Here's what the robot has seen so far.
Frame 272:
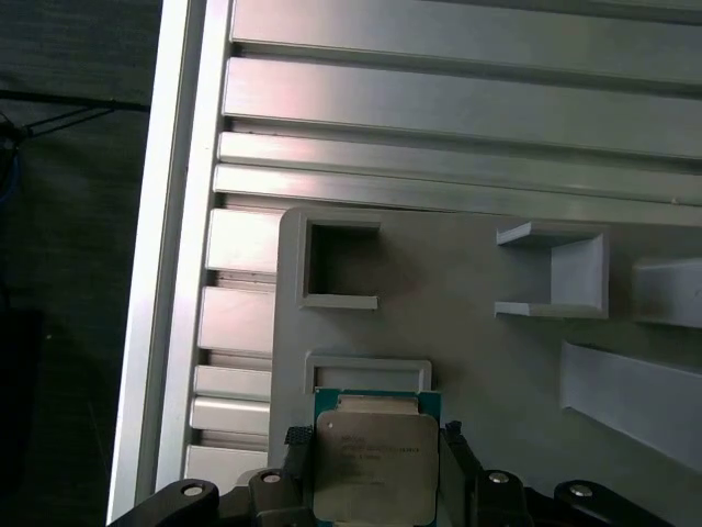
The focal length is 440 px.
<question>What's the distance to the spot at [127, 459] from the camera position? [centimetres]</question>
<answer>Approximately 21.6cm.</answer>
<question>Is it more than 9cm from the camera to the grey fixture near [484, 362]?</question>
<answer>Yes.</answer>
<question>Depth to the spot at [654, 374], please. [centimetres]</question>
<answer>Approximately 15.2cm.</answer>
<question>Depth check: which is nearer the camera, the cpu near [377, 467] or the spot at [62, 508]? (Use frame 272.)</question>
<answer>The cpu near [377, 467].</answer>
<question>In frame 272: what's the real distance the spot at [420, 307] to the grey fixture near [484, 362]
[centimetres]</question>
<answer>Approximately 4.1cm.</answer>
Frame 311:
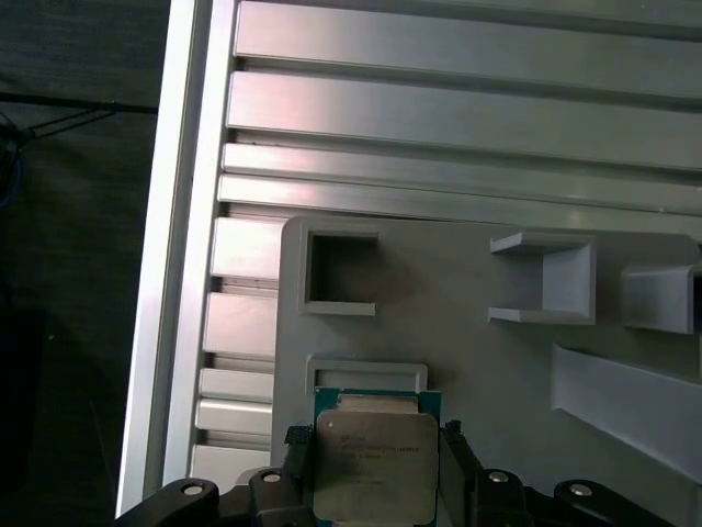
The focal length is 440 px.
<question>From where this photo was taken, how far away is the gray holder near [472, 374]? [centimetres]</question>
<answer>Approximately 22.1cm.</answer>
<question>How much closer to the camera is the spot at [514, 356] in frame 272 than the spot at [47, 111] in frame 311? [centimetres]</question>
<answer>81.7cm.</answer>
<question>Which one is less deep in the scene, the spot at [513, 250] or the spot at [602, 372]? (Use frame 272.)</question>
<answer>The spot at [602, 372].</answer>
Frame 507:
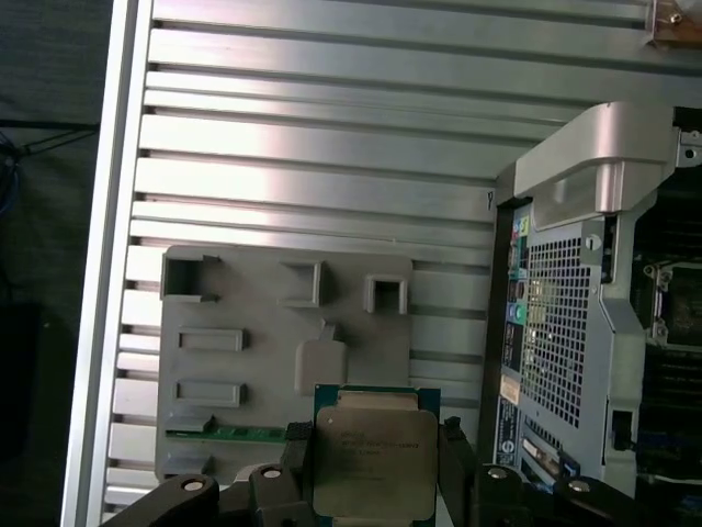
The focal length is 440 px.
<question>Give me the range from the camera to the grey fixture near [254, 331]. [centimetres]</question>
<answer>Approximately 38.1cm.</answer>
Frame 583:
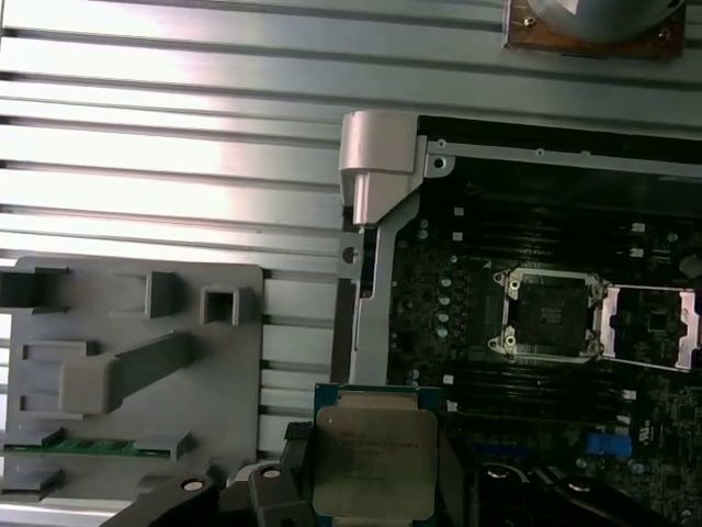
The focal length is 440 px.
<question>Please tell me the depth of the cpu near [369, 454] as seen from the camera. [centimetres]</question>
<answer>Approximately 15.0cm.</answer>
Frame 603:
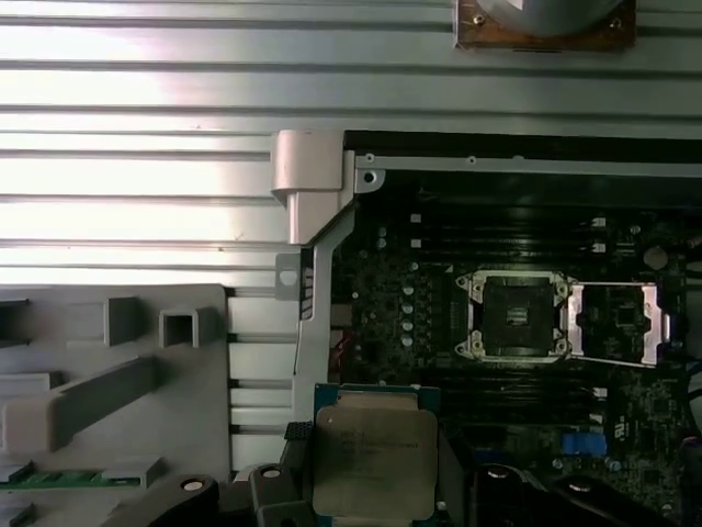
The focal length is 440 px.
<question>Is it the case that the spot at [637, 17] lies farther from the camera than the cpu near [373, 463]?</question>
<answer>Yes.</answer>
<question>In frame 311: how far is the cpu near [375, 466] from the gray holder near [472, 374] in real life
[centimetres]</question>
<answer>Approximately 9.1cm.</answer>
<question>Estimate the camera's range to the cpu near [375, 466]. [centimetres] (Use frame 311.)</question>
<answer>Approximately 14.8cm.</answer>
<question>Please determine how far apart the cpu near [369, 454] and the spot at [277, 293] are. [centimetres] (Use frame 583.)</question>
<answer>Approximately 24.9cm.</answer>
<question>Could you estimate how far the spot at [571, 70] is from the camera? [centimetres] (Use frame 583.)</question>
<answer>Approximately 39.2cm.</answer>
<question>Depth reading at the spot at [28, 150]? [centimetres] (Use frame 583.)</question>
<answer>Approximately 38.9cm.</answer>
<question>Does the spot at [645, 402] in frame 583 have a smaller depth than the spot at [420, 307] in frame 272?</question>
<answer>No.</answer>
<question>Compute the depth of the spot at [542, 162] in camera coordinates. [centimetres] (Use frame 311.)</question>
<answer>Approximately 23.4cm.</answer>
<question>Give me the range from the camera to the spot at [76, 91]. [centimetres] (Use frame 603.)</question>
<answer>Approximately 38.6cm.</answer>
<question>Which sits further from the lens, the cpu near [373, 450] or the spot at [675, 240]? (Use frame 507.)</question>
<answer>The spot at [675, 240].</answer>
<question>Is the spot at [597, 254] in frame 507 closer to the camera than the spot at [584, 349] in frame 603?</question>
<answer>Yes.</answer>
